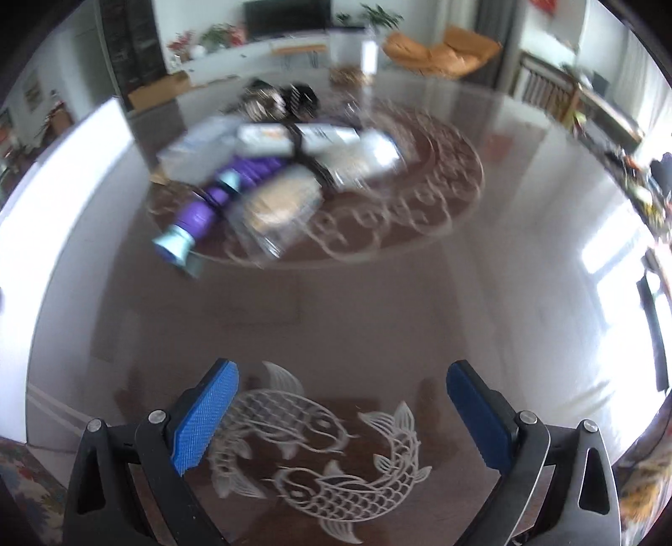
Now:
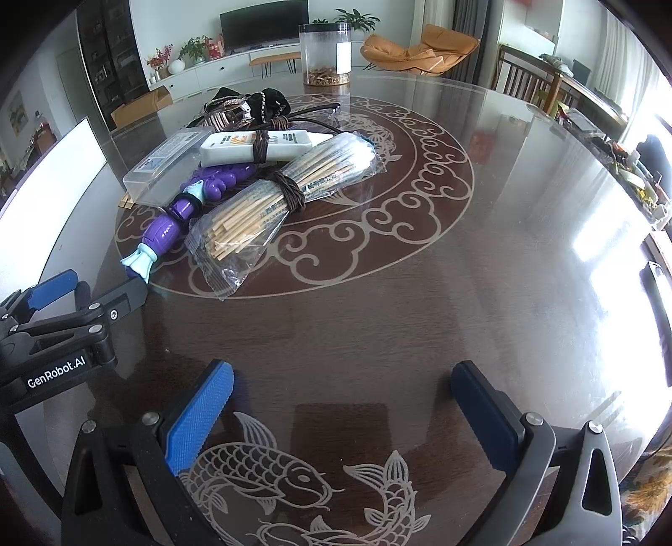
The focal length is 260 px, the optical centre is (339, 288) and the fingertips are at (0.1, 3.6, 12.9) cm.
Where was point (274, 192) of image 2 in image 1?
[311, 177]
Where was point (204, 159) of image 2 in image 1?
[238, 148]
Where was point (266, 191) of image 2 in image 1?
[303, 175]
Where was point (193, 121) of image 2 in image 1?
[228, 108]
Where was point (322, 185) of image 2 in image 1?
[351, 177]
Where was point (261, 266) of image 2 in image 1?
[295, 241]
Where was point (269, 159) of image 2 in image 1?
[302, 151]
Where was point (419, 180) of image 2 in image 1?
[434, 179]
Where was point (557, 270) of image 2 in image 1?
[561, 274]
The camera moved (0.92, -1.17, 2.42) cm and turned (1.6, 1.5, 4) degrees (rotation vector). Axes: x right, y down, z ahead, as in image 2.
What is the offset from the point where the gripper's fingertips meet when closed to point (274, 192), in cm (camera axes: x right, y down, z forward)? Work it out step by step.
Match in image 1: (311, 177)
Lens distortion: small
With the camera's turn undone = (311, 177) rotated by (-1.6, -1.5, -4) degrees = (297, 188)
Parallax in x = 297 - 274 = 23 px
Pixels from centre = 297 - 339 = -42 px
Depth = (focal length · move right - pixels from centre · move ahead) / parallax = (260 · 0.92 - (-42) · 2.42) / 23 = (239.2 - (-101.64)) / 23 = 340.84 / 23 = 14.8 cm
Right of the camera ≈ -4.0 cm
Down from the camera ≈ -5.9 cm
Offset = (right, down, depth) - fingertips = (-4.0, -5.9, 14.8) - (0.1, 3.6, 12.9) = (-4.1, -9.5, 1.9) cm
Between the fingers? no
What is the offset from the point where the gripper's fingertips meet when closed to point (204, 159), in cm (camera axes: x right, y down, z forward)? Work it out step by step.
Match in image 1: (238, 148)
Lens distortion: too large to triangulate
Depth by eye ≈ 15.2 cm
Right of the camera ≈ -9.8 cm
Down from the camera ≈ -9.3 cm
Offset = (right, down, depth) - fingertips = (-9.8, -9.3, 15.2) - (0.1, 3.6, 12.9) = (-9.9, -12.9, 2.3) cm
Between the fingers? no
